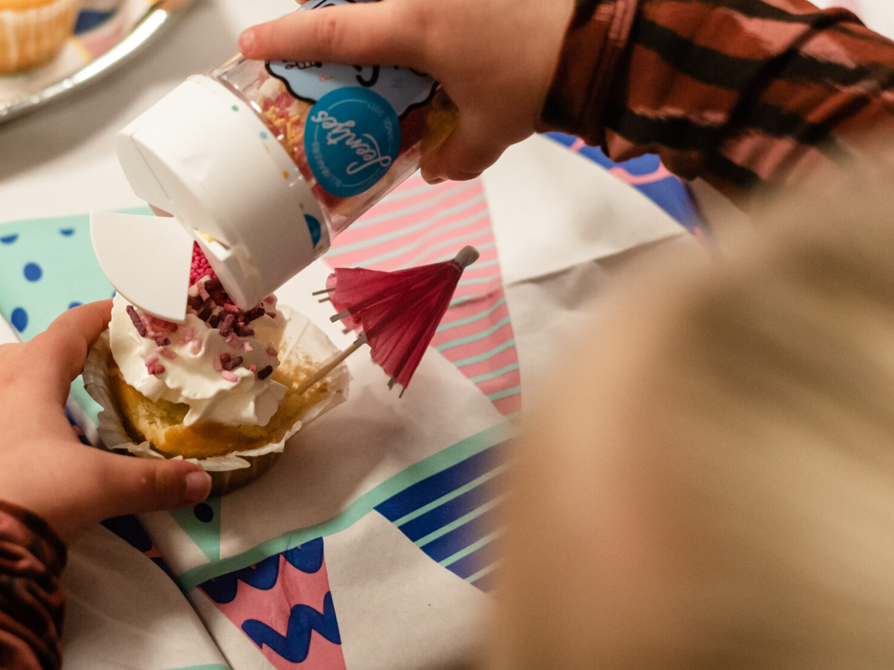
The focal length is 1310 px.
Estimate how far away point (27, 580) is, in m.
0.296
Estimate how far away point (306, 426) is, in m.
0.370
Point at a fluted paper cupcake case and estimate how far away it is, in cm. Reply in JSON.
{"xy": [225, 464], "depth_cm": 34.0}
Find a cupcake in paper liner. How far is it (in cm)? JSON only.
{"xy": [210, 384], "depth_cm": 33.6}
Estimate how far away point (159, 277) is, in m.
0.319
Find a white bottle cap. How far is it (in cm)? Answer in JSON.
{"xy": [211, 199], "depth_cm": 29.1}
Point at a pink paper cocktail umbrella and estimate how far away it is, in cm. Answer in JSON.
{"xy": [391, 313], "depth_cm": 36.5}
